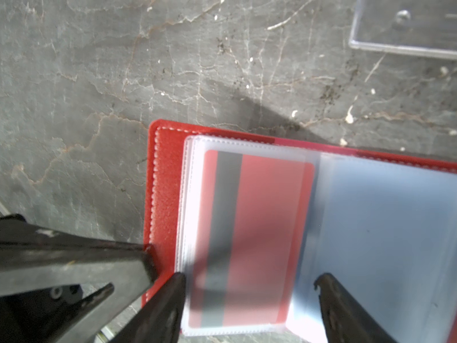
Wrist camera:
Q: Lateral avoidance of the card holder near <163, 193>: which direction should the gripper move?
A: right
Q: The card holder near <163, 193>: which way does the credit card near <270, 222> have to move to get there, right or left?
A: left
